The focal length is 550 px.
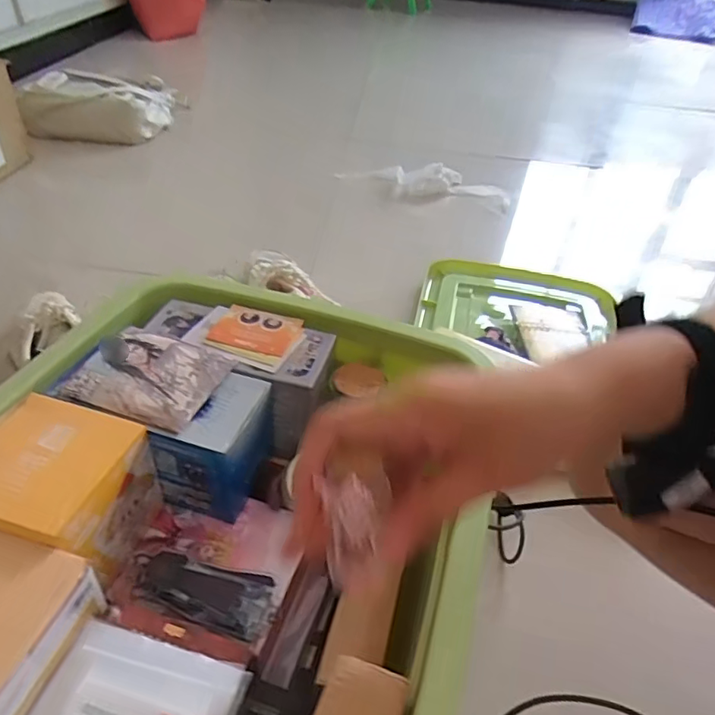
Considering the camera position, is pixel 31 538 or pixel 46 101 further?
pixel 46 101

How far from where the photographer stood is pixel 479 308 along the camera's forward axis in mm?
1021

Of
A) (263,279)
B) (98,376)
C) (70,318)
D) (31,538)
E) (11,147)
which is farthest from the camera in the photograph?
(11,147)

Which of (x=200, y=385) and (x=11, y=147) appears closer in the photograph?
(x=200, y=385)

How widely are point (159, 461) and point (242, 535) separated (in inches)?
3.26

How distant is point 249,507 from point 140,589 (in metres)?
0.09

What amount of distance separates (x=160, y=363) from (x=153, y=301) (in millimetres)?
99

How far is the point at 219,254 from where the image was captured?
1637mm

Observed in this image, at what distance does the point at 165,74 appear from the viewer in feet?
6.91

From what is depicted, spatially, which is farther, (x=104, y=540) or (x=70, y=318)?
(x=70, y=318)

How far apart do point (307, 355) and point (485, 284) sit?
0.65m

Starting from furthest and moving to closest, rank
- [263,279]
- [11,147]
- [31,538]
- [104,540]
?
[11,147] → [263,279] → [104,540] → [31,538]

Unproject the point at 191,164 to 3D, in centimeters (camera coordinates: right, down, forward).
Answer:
(-49.8, -58.0, 164.7)

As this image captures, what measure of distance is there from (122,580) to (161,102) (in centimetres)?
152.3

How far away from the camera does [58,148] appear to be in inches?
57.25

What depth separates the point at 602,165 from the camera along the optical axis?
2.38m

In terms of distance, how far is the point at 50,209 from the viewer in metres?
1.30

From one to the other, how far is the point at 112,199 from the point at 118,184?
46 mm

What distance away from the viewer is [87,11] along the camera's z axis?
7.608ft

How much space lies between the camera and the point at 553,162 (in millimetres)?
2272

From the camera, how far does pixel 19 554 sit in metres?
0.31

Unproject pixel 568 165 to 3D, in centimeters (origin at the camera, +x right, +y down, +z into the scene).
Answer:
(89.0, -81.0, 231.0)

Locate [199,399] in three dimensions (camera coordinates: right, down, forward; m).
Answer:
(-0.113, 0.030, 0.391)
